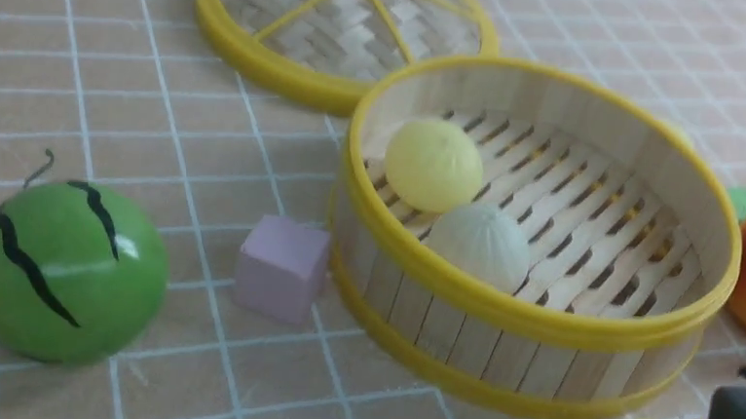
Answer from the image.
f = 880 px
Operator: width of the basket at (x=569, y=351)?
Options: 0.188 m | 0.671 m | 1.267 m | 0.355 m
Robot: 0.188 m
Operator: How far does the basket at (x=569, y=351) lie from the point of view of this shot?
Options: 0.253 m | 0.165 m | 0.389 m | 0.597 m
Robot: 0.389 m
